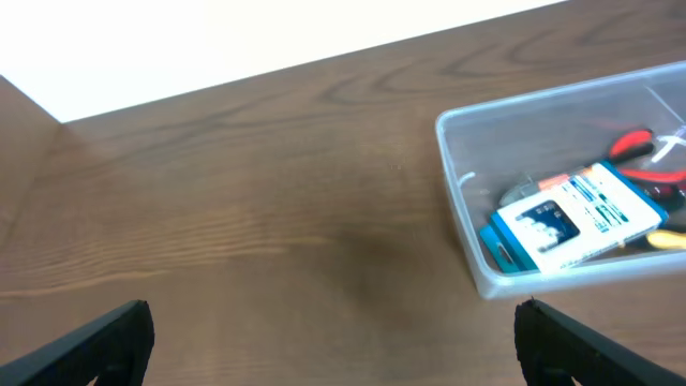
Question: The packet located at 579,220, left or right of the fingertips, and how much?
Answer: The left/right displacement of the packet located at 579,220 relative to the tool tip is 22.3 cm right.

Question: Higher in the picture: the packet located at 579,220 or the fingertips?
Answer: In the picture, the packet located at 579,220 appears higher than the fingertips.

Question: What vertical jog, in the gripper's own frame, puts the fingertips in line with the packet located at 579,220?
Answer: In the gripper frame, the vertical correction needed to align with the packet located at 579,220 is 9.5 cm down.

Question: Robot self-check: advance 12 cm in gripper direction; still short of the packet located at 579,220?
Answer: yes

